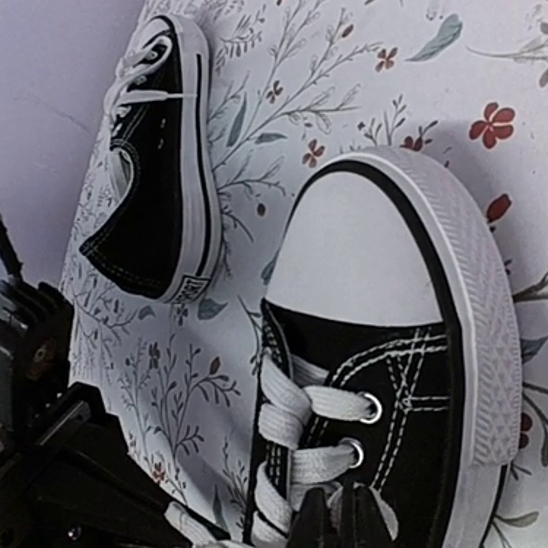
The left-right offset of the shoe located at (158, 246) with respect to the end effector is 9.3 cm to the left.
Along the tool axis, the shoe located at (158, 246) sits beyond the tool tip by 16.7 cm.
